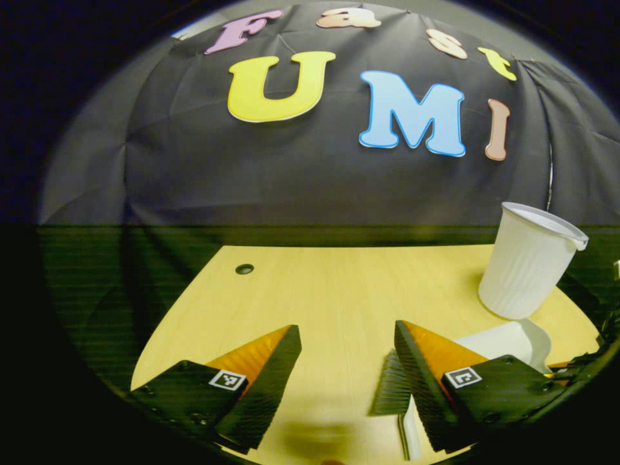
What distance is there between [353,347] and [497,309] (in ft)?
1.19

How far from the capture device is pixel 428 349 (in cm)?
8.4

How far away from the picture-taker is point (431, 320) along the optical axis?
0.35m

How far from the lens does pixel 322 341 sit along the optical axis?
1.126 feet

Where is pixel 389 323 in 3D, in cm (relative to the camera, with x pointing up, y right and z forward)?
(-22.2, 16.2, 37.2)

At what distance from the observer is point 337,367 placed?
0.922 ft

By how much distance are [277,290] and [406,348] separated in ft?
1.48

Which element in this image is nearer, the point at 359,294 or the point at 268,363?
the point at 268,363

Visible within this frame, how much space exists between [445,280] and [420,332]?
500 mm

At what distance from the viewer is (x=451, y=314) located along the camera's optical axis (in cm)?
35.4

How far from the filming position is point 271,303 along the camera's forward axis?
0.47m

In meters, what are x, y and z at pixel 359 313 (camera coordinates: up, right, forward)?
(-0.206, 0.104, 0.413)

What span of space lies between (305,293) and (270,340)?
1.286 ft

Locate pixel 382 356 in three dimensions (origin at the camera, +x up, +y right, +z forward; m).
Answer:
(-0.258, 0.119, 0.290)

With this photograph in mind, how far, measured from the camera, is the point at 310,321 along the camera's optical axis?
39.9 cm

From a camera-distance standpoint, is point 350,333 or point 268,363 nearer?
point 268,363

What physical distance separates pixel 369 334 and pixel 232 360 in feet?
1.13

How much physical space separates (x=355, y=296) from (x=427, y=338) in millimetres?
390

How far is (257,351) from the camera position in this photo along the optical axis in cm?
10.0

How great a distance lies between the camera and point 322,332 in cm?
36.7
